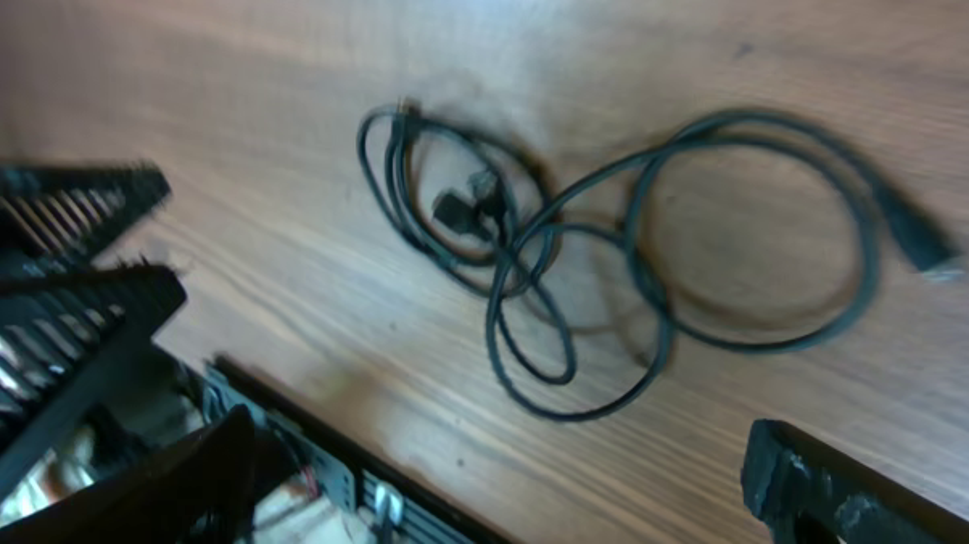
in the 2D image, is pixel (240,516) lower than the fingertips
Yes.
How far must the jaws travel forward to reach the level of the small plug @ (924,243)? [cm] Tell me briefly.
About 12.4 centimetres, forward only.
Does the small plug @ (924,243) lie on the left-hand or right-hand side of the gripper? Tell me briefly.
Right!
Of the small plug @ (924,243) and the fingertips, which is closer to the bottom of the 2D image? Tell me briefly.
The fingertips are nearer the bottom of the 2D image than the small plug @ (924,243).
